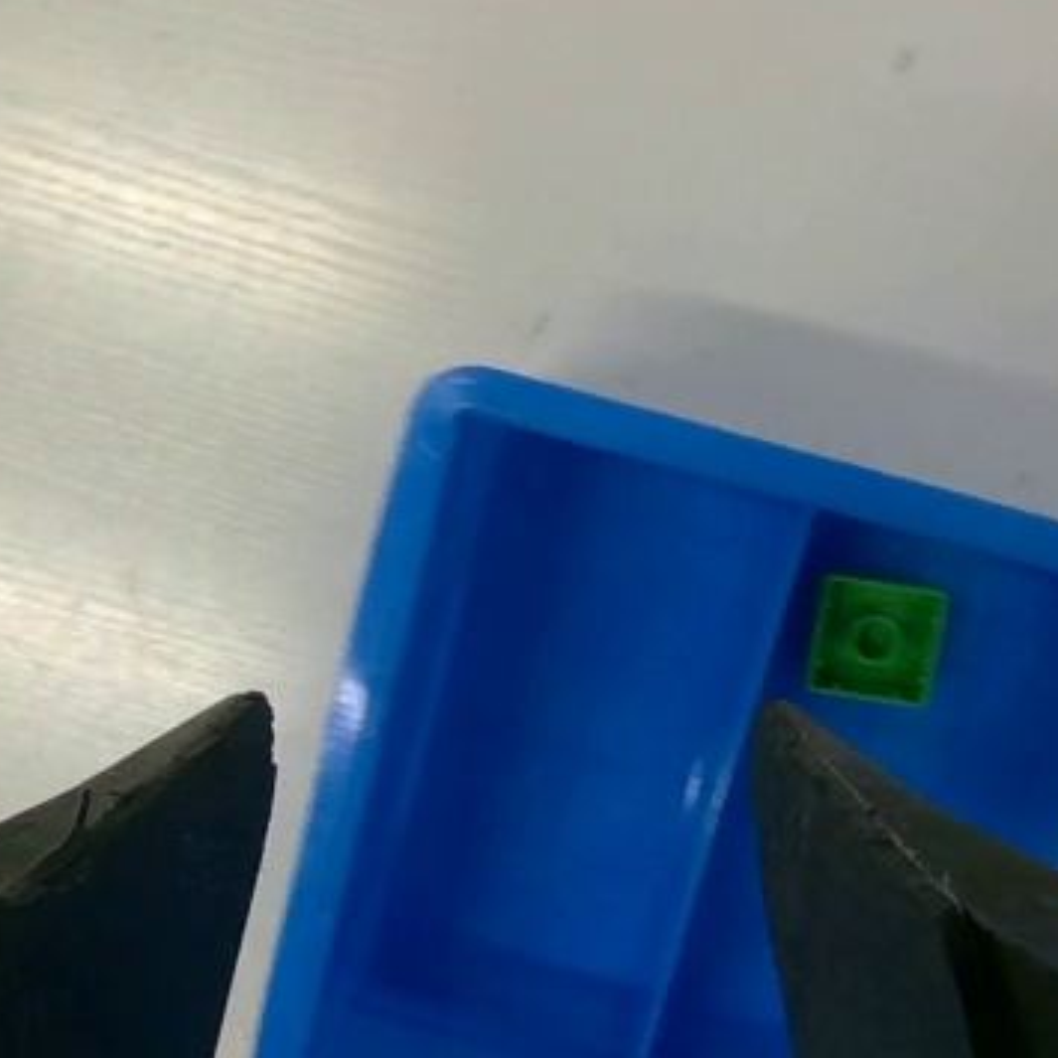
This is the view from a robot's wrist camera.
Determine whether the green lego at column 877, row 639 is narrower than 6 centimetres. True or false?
true
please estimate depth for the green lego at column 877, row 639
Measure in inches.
about 12.3 inches
